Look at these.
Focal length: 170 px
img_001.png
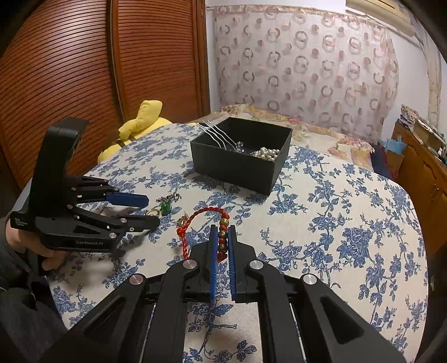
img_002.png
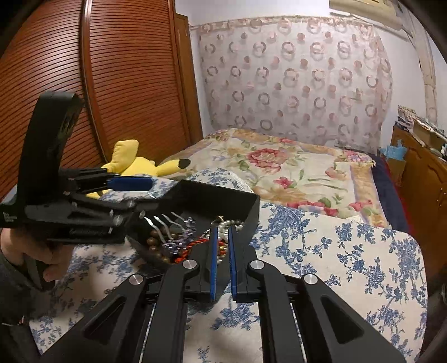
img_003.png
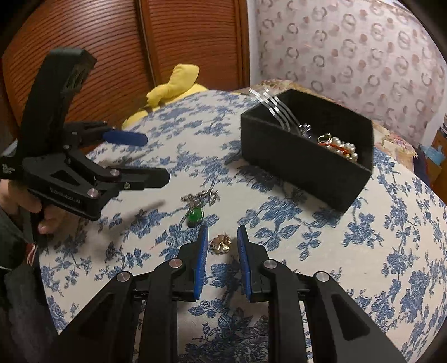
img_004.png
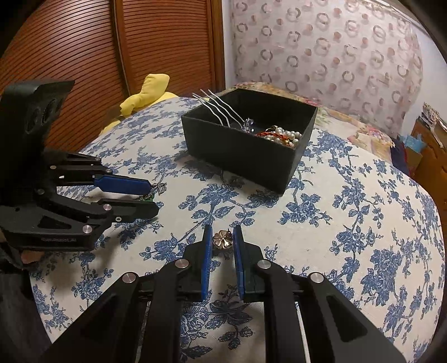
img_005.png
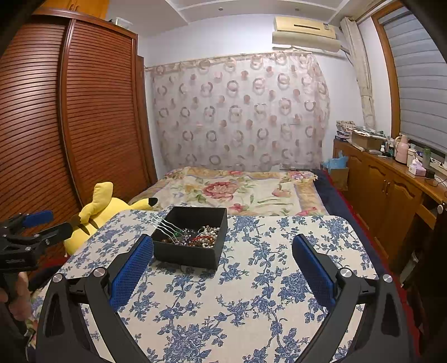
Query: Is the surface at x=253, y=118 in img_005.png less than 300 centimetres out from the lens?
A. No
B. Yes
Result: B
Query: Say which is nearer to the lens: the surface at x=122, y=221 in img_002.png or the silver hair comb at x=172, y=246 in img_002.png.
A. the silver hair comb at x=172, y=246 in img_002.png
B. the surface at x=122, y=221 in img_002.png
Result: B
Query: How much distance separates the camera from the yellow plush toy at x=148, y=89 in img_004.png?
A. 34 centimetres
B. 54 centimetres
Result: B
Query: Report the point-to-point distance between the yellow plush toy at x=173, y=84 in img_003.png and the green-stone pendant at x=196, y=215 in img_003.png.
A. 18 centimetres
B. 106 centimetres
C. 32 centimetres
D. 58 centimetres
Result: D
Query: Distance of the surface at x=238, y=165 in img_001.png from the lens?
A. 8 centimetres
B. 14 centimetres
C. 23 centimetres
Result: C
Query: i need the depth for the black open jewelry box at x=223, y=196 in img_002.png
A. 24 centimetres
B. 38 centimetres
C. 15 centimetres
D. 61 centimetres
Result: A
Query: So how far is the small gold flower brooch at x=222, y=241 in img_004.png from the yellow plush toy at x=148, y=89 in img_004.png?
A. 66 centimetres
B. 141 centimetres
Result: A
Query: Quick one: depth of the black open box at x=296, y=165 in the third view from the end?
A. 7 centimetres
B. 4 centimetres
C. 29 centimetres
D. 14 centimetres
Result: D
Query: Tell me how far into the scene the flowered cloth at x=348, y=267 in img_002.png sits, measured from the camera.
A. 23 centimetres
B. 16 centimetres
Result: B
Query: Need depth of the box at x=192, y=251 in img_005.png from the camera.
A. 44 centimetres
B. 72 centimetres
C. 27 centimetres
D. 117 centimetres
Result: C
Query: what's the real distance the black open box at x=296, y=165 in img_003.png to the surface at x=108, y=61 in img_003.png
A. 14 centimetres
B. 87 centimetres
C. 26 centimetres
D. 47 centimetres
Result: B
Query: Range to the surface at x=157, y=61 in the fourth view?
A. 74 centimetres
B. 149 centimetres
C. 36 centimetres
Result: A
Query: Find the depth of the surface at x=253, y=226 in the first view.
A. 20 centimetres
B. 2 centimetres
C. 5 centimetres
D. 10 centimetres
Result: A
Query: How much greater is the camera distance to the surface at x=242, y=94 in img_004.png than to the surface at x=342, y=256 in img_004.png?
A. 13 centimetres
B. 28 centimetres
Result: A
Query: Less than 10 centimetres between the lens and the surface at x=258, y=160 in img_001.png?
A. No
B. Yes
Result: A
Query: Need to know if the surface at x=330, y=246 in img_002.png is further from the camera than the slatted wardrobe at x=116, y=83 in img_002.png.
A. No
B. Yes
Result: A
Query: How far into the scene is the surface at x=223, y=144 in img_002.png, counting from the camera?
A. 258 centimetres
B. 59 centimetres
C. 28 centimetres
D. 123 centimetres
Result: D
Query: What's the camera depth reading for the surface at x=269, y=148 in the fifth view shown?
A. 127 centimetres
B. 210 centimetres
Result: B
